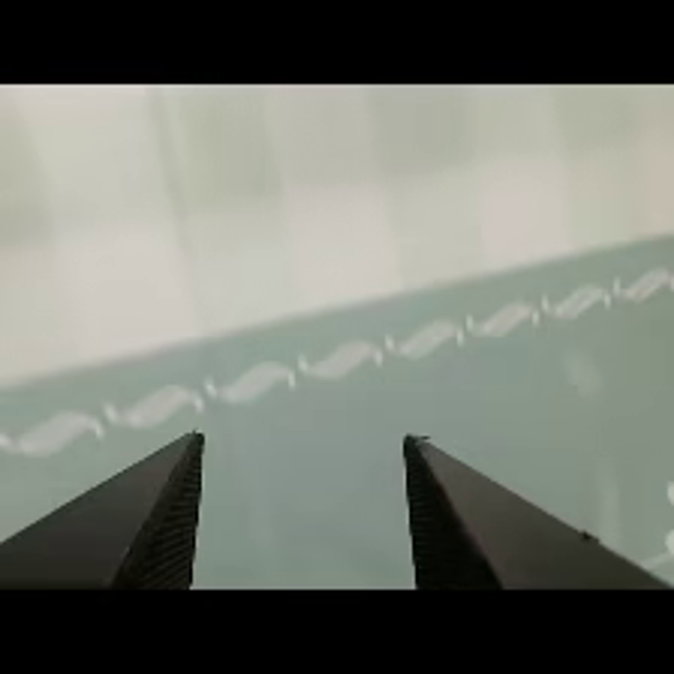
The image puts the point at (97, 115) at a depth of 230 mm.
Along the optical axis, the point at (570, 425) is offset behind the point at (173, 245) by 53 mm.
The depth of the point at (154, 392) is 244 mm.
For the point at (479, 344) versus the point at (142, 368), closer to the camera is the point at (142, 368).
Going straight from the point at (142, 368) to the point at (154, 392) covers 9 mm.
